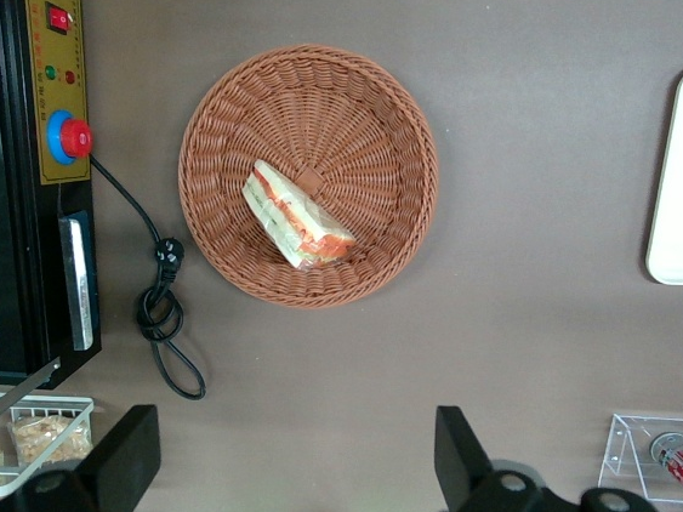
the sandwich at (296, 217) depth estimate - 19.3 inches.
the basket at (368, 111) depth - 21.6 inches.
farther object (the surface at (569, 232) | the surface at (29, 151)) - The surface at (569, 232).
the surface at (240, 341) range from camera - 25.0 inches.
the surface at (635, 45) z distance from camera - 21.5 inches.
